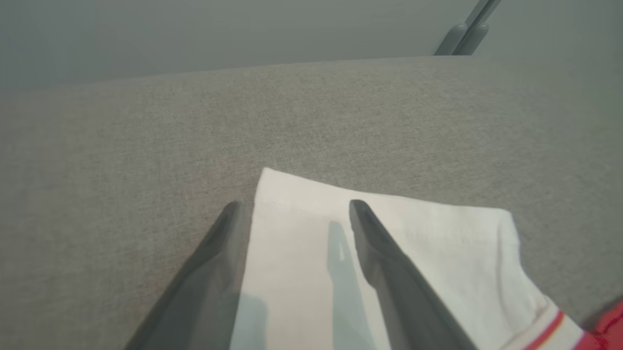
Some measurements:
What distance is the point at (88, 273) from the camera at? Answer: I'd estimate 9.3 centimetres.
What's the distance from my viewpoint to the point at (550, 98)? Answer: The depth is 25.6 centimetres.
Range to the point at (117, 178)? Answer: Roughly 11.7 centimetres from the viewpoint.
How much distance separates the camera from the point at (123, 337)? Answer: The point at (123, 337) sits about 8.5 centimetres away.
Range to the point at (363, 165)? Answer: It's roughly 15.2 centimetres from the lens.
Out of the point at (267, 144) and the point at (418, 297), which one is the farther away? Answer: The point at (267, 144) sits farther back.
